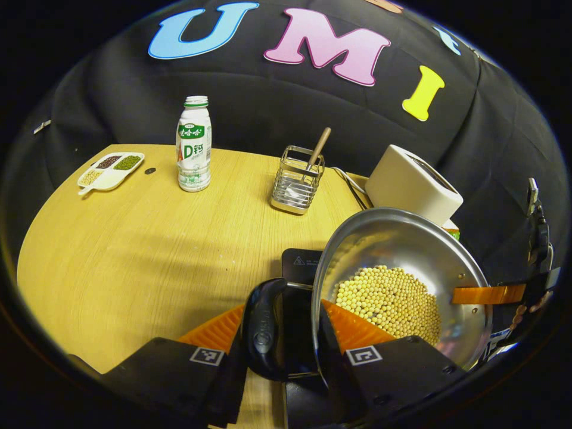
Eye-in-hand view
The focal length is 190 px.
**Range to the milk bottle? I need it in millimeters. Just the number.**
273

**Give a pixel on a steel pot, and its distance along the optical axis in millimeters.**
(403, 243), 233 mm

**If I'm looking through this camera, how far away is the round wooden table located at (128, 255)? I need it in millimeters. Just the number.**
200

